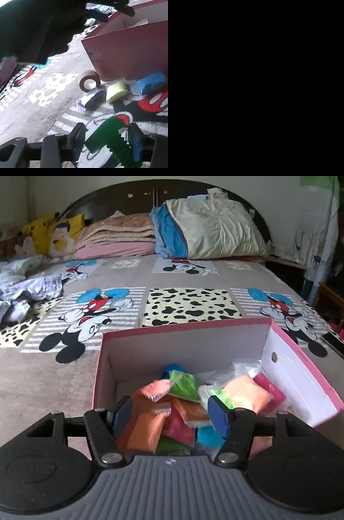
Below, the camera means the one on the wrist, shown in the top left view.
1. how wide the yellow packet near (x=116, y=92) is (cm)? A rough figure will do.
Around 4 cm
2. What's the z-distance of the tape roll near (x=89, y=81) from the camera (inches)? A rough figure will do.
Around 16 in
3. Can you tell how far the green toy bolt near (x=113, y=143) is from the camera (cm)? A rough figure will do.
Around 12 cm
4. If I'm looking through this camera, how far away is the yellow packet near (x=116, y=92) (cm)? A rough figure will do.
Around 32 cm
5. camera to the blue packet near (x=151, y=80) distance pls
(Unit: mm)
Around 302 mm
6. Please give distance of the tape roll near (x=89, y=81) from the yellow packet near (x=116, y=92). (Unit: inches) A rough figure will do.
Around 4 in
